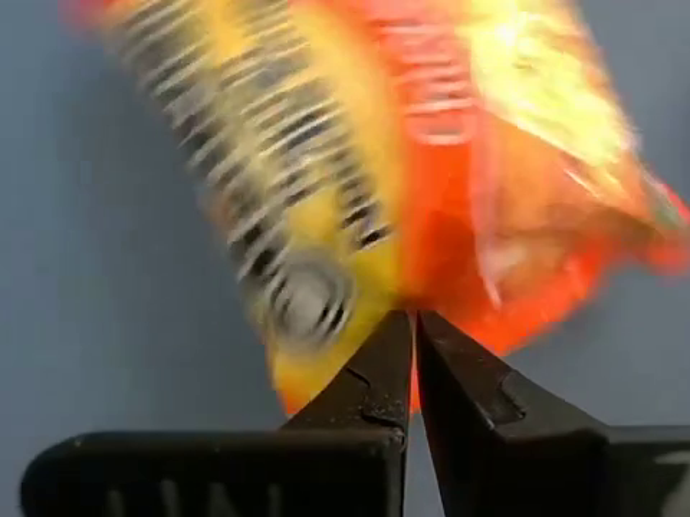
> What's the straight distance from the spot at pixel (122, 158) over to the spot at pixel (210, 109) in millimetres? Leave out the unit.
51
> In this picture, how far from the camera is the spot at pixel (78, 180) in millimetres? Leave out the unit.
142
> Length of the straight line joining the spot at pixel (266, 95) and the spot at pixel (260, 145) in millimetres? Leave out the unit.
11
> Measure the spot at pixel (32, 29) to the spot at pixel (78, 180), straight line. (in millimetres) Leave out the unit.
53
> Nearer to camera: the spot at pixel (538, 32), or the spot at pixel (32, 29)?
spot at pixel (538, 32)
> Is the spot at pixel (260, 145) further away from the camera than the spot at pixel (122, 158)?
no
